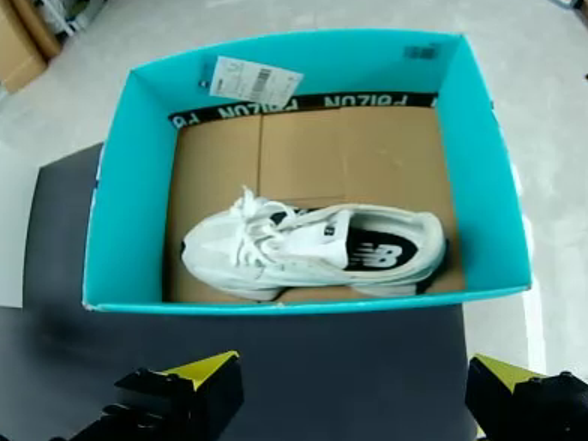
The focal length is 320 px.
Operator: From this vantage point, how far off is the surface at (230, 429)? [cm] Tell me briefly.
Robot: From the lens, the surface at (230, 429) is about 34.1 centimeters away.
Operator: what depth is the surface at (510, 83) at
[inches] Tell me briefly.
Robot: The surface at (510, 83) appears at a camera distance of 50.0 inches.
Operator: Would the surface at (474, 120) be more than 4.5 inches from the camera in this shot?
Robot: yes
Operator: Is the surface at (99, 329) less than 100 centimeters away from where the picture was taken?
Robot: yes
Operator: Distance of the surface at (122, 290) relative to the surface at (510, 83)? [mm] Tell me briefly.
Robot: Between the surface at (510, 83) and the surface at (122, 290), the distance is 1801 millimeters.
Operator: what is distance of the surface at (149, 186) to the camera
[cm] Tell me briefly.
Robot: From the viewpoint of this photo, the surface at (149, 186) is 39.3 centimeters away.
